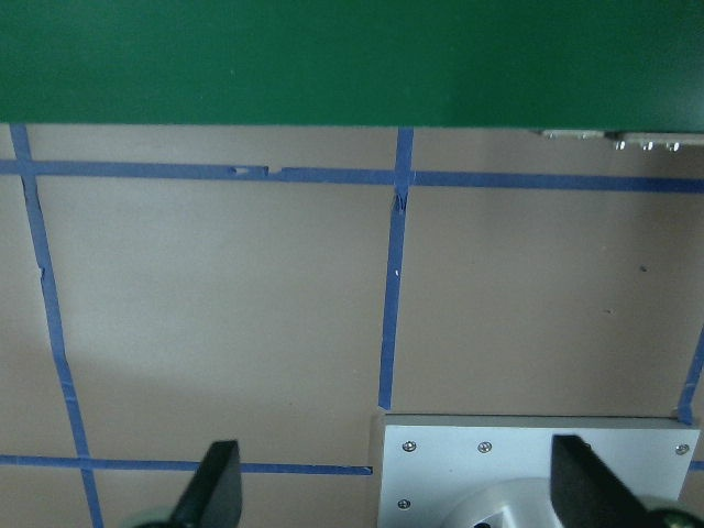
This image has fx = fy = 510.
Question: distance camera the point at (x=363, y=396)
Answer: approx. 0.401 meters

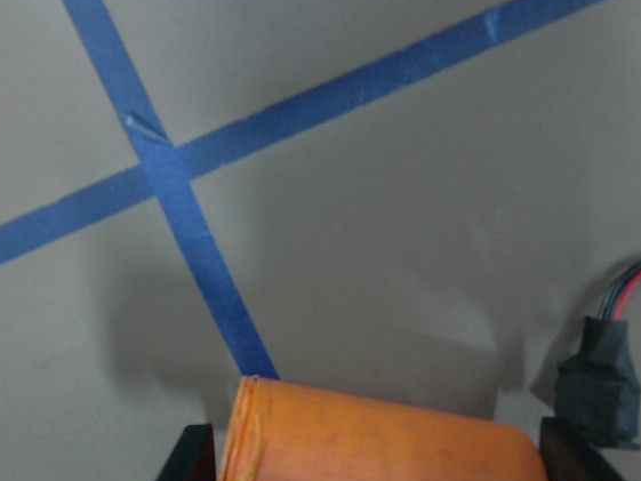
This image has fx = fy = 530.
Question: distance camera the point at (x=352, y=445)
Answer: approx. 0.124 meters

